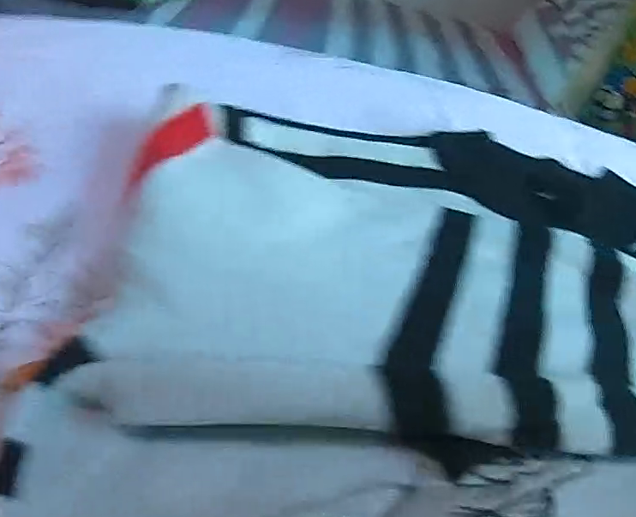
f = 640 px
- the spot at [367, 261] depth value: 9.9 inches
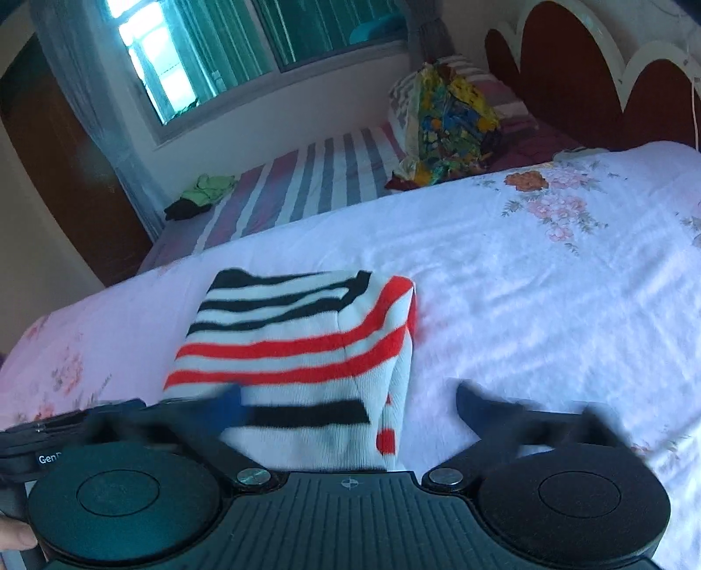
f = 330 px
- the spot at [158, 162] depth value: 63.1 inches
